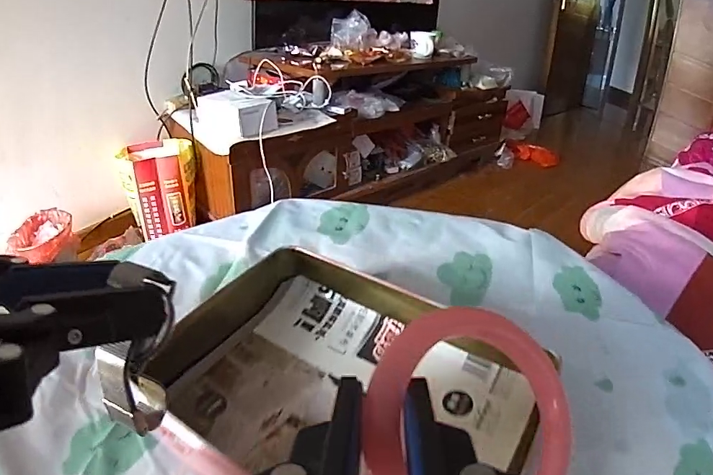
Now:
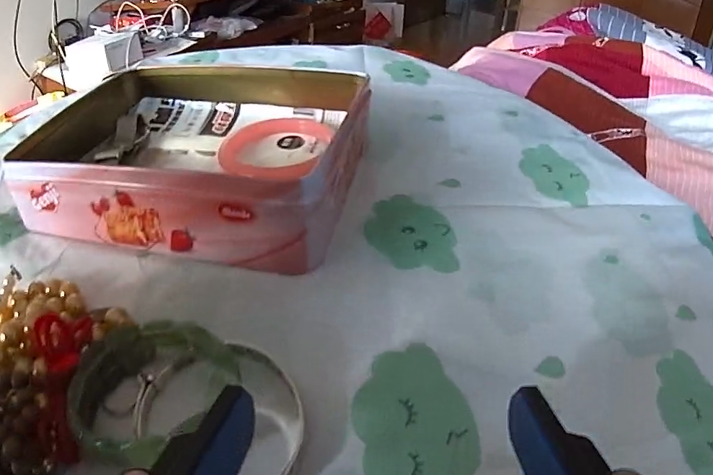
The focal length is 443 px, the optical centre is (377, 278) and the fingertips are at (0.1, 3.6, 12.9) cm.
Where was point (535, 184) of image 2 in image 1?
out of view
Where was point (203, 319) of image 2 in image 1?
out of view
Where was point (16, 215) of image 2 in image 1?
[121, 426]
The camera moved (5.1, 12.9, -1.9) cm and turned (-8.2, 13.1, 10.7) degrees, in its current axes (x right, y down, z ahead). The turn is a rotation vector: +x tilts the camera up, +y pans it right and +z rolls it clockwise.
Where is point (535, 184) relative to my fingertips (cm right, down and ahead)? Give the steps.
In image 1: out of view, so can't triangulate
Estimated depth ≈ 25.8 cm
Right of the camera ≈ 9.8 cm
Down from the camera ≈ -5.8 cm
From the fingertips = (right, down, depth) - fingertips = (9.8, -5.8, 25.8) - (0.1, 3.6, 12.9) = (9.7, -9.4, 12.9) cm
Would closing now pinch that exact spot? no
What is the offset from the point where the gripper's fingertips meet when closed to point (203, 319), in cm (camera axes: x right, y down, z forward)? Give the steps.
In image 1: out of view, so can't triangulate
Estimated depth ≈ 17.3 cm
Right of the camera ≈ -7.2 cm
Down from the camera ≈ 1.7 cm
From the fingertips = (right, down, depth) - fingertips = (-7.2, 1.7, 17.3) - (0.1, 3.6, 12.9) = (-7.3, -1.9, 4.4) cm
Would closing now pinch that exact spot? no
